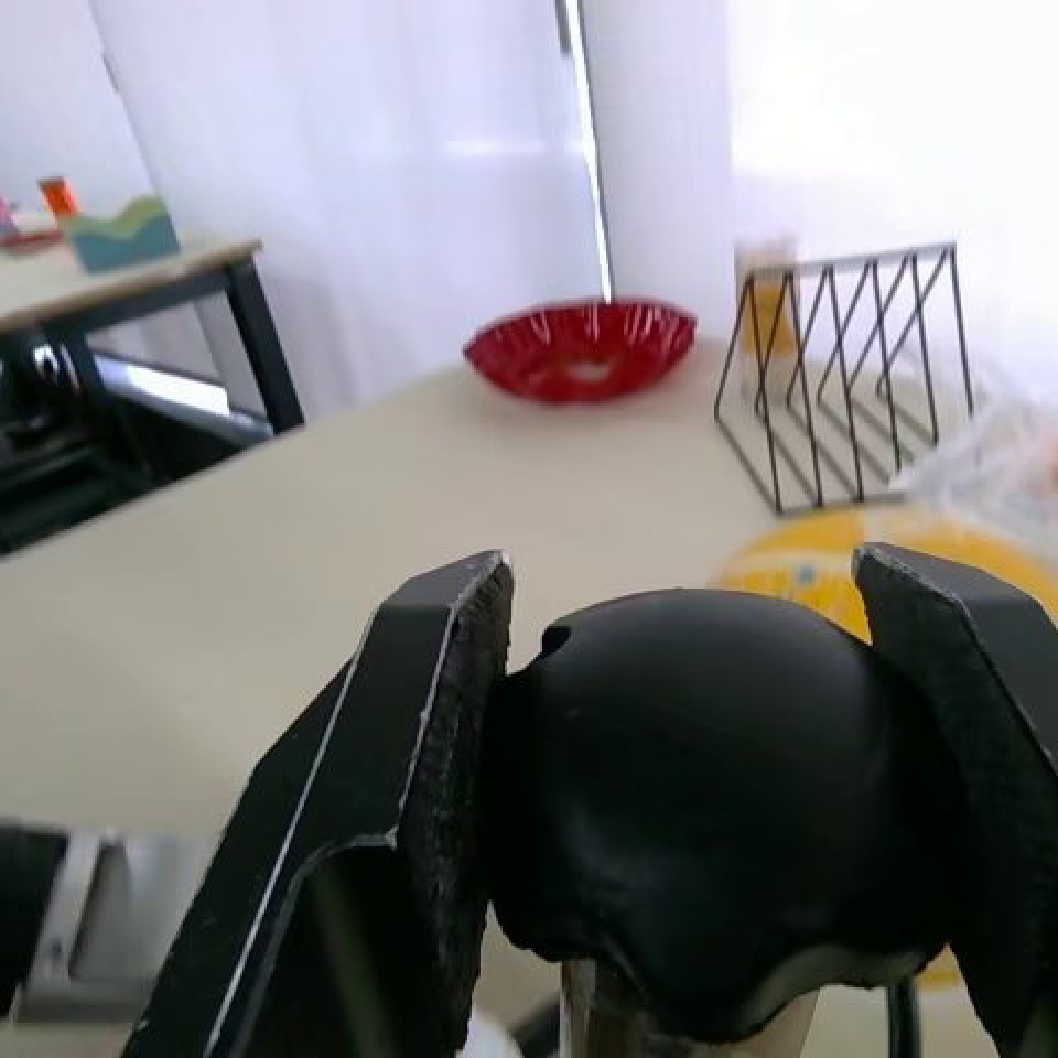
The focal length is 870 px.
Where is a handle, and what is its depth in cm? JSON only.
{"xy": [710, 838], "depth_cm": 6.5}
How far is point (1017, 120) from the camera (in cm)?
70.5
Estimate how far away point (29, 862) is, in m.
0.28
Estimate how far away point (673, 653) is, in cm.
7.8
